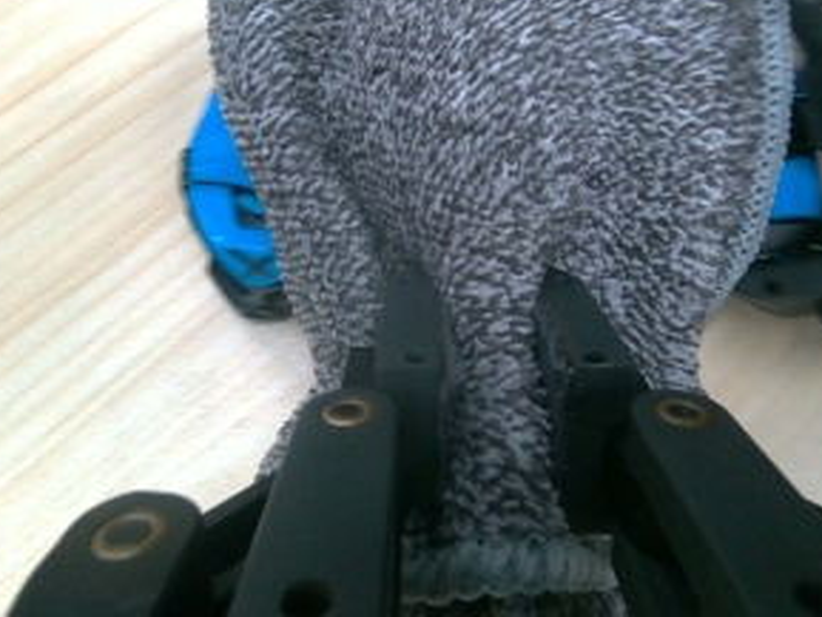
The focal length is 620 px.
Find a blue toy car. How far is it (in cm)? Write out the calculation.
Pixel: (226, 211)
Edge pixels: (194, 132), (267, 317)
Apparent size = sqrt((267 - 194)**2 + (317 - 132)**2) = 199 px
True size ~ 4.6 cm
Depth = focal length * true size / apparent size = 620 * 4.6 / 199 = 14.3 cm
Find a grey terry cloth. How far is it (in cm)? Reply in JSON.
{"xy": [507, 95], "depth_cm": 10.7}
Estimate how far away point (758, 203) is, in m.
0.100
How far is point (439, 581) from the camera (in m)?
0.081
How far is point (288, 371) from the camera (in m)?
0.145
